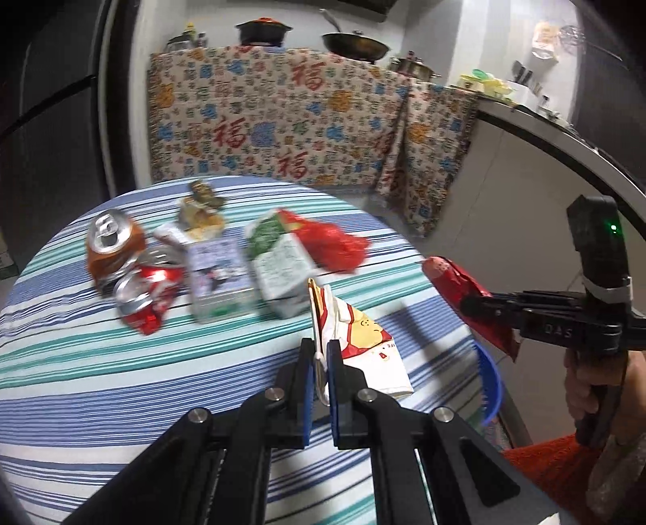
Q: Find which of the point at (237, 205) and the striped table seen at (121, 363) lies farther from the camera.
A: point at (237, 205)
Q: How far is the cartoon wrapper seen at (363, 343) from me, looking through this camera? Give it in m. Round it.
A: 0.14
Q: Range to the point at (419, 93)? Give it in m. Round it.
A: 0.69
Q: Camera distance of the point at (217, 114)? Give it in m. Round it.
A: 0.63
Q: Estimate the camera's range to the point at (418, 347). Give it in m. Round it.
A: 0.23
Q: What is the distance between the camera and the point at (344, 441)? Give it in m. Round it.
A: 0.06
